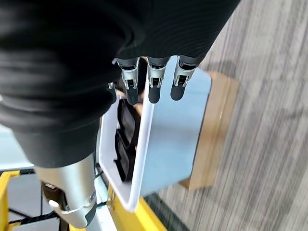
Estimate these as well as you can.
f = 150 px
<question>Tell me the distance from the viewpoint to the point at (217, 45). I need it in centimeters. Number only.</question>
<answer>73.0</answer>
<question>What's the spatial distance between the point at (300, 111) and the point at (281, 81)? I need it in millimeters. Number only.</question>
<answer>119</answer>
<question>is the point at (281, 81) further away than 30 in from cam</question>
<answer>no</answer>
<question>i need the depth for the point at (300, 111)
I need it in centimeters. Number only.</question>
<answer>50.3</answer>
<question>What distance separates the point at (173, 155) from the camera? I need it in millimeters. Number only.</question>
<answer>558</answer>
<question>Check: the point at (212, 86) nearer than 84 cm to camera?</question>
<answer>yes</answer>
